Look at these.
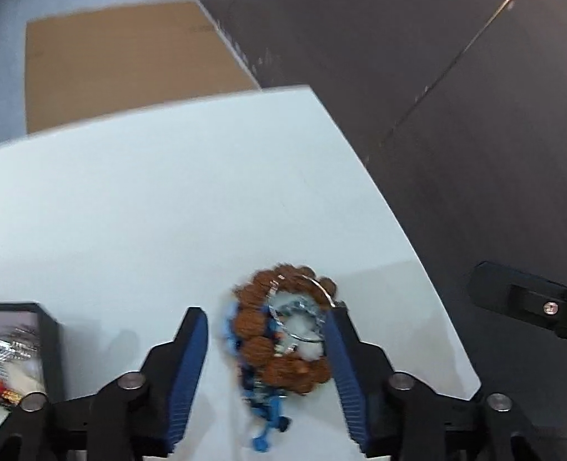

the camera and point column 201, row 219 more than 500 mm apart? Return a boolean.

false

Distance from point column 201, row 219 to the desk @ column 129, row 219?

54 mm

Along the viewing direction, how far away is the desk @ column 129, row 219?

227 mm

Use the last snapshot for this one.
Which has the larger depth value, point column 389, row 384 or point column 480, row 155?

point column 480, row 155

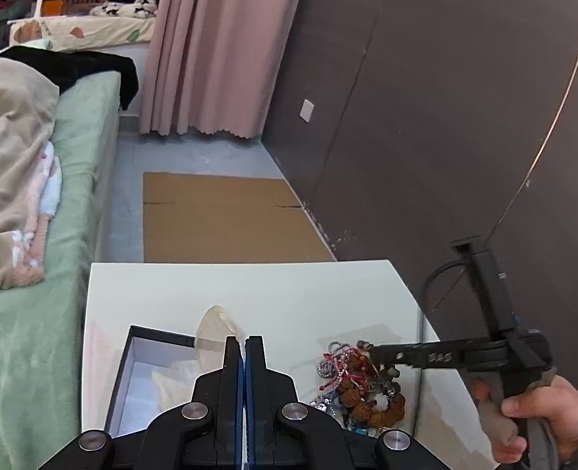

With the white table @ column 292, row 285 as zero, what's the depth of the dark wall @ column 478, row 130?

274 mm

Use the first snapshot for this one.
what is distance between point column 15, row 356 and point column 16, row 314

47 mm

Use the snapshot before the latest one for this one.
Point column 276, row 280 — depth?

229 mm

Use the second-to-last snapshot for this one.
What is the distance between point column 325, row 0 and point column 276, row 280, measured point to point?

754 mm

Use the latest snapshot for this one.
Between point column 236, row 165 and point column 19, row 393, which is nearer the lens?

point column 19, row 393

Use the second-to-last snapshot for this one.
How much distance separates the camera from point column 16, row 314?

133 mm

